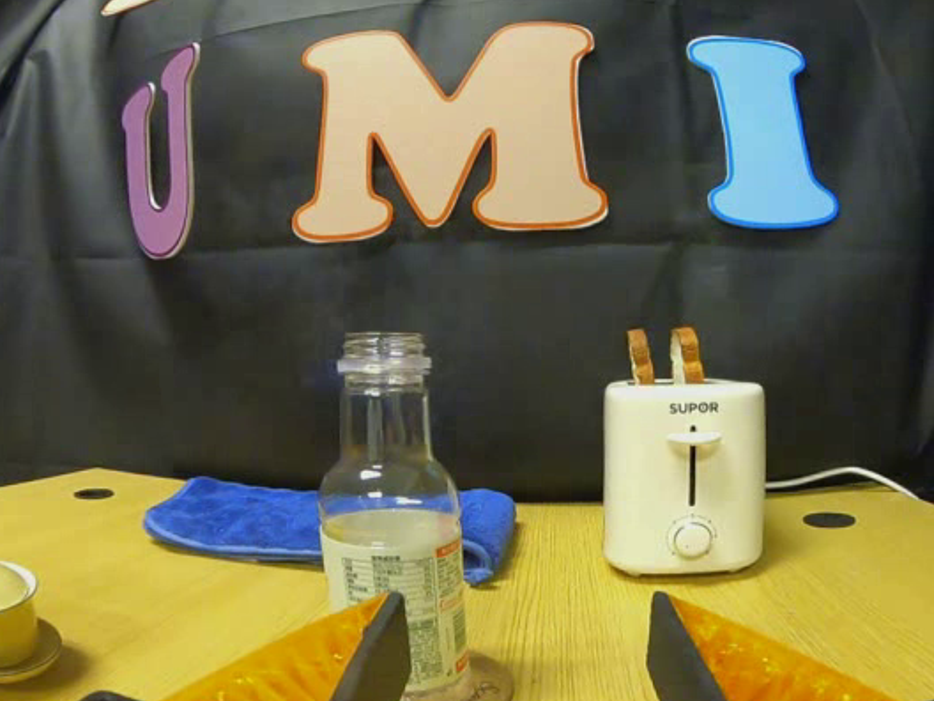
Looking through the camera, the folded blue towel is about 0.475 metres away.
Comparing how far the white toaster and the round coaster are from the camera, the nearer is the round coaster.
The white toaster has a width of 0.123 metres.
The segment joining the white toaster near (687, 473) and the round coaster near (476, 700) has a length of 0.241 metres.
